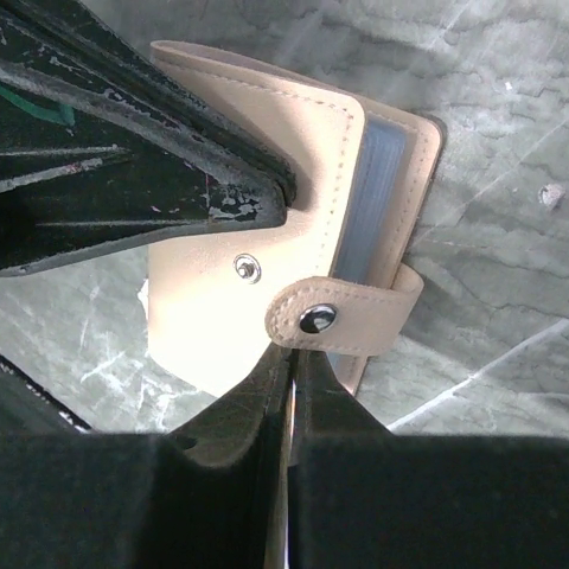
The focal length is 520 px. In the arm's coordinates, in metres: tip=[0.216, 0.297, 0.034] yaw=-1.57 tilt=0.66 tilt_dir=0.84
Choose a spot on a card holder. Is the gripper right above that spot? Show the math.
Card holder: at (237, 283)
Where the gripper would land: (340, 310)
Error right in the picture ~ -0.018 m
Error up in the picture ~ 0.017 m
Picture right, in the arm's axes = (cos(yaw), sin(yaw)) = (cos(-1.57), sin(-1.57)) = (0.001, -1.000)
Picture up, in the arm's axes = (-sin(yaw), cos(yaw)) = (1.000, 0.001)
Move = error right * picture right + error up * picture up = -0.018 * (0.001, -1.000) + 0.017 * (1.000, 0.001) = (0.017, 0.018) m
Goal = tip + move = (0.216, 0.297) + (0.017, 0.018) = (0.233, 0.315) m
Length of the move = sqrt(0.017**2 + 0.018**2) = 0.025 m
Lined up (within 0.02 m)? 0.025 >= 0.02, so no
